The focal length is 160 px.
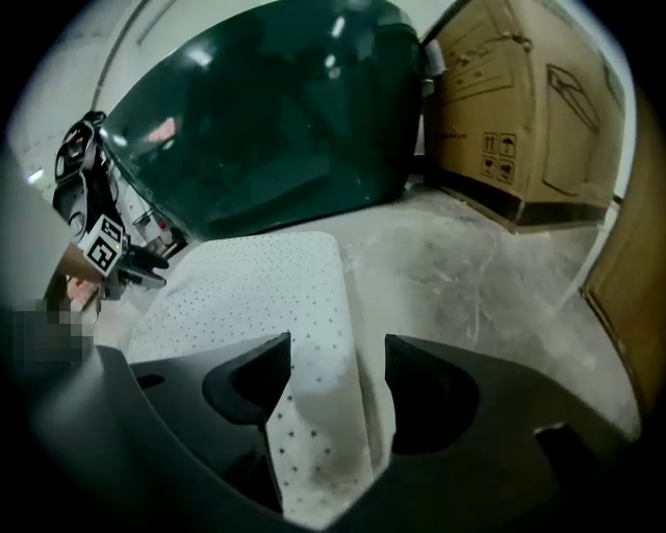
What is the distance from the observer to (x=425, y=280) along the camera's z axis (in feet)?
0.62

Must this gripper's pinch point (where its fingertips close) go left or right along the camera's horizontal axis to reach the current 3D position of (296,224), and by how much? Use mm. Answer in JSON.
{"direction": "left", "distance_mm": 108}

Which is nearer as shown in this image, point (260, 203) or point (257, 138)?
point (257, 138)

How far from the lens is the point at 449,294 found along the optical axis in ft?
0.54

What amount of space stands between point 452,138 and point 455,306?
18.78 inches

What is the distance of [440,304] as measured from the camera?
0.513 feet

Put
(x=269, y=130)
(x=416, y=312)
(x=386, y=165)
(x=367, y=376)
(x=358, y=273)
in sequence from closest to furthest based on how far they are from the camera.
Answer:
(x=367, y=376), (x=416, y=312), (x=358, y=273), (x=269, y=130), (x=386, y=165)

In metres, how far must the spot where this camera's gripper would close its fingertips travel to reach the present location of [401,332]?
0.09

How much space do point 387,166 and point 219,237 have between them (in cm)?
55.7

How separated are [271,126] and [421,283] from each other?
410 mm

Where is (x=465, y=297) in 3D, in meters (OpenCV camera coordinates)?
(0.156, 0.042, 0.152)

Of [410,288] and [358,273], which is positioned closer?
[410,288]

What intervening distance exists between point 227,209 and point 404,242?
1.525ft

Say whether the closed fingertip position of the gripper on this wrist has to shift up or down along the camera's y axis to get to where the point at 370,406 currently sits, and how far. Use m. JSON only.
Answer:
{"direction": "down", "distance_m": 0.066}

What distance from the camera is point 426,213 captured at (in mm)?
340

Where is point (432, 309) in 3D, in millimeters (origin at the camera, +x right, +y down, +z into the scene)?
(110, 53, 156)

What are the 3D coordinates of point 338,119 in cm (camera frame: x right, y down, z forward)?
(1.0, -30.1, 26.6)

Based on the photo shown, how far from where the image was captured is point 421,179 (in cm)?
61.4

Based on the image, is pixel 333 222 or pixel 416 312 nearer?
pixel 416 312

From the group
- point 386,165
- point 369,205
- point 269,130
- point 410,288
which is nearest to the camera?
point 410,288

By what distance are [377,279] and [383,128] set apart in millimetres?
338

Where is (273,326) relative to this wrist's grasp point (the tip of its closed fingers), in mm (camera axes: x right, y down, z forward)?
(-54, 12, 39)

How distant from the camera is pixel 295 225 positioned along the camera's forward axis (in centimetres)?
45.8

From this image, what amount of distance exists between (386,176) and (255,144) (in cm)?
32.9

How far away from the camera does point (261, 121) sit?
25.1cm

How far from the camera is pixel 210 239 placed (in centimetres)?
46.1

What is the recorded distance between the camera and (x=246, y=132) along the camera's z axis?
26.1 centimetres
